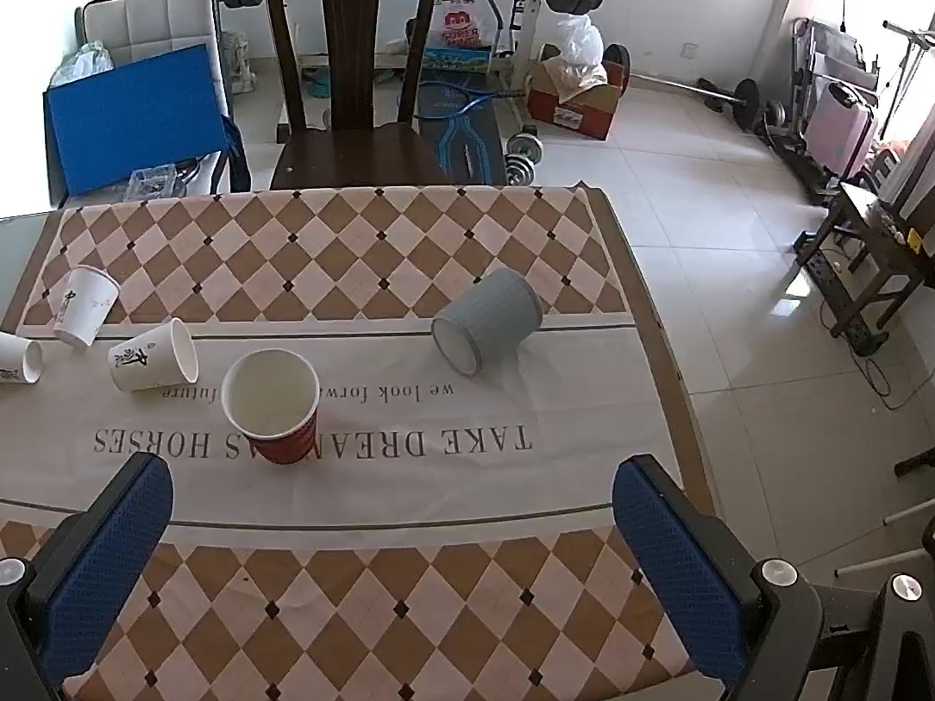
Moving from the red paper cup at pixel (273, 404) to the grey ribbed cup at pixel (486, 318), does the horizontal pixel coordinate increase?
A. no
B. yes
B.
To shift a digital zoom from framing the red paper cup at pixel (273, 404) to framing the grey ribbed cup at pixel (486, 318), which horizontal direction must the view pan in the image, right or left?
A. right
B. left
A.
